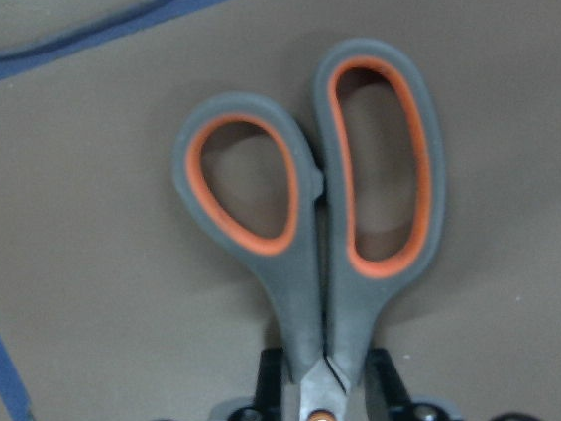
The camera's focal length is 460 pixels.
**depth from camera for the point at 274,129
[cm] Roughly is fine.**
13 centimeters

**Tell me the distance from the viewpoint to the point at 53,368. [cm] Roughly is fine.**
16 centimeters

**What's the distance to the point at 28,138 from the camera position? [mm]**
143 millimeters

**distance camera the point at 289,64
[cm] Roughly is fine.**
14 centimeters

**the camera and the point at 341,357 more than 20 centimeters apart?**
No

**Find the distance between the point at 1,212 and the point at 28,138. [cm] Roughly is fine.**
3 centimeters

